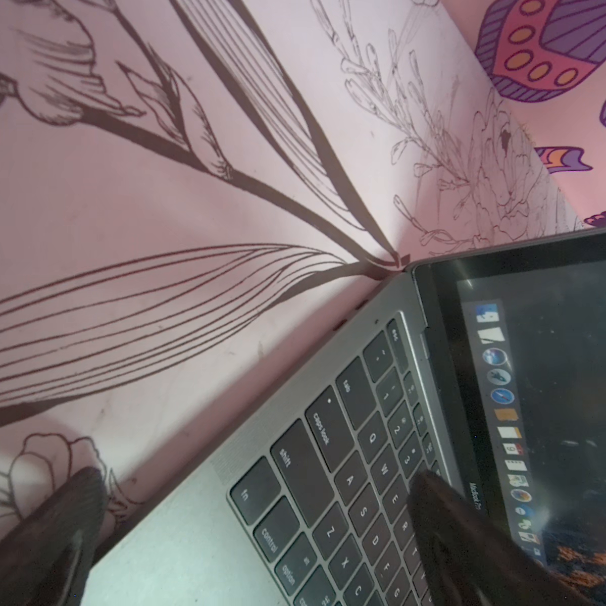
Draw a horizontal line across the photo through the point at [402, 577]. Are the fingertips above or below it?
above

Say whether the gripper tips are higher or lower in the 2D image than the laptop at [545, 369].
lower

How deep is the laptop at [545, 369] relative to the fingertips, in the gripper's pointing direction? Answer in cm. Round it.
6 centimeters

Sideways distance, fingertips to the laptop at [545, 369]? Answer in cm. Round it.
right 13 centimeters

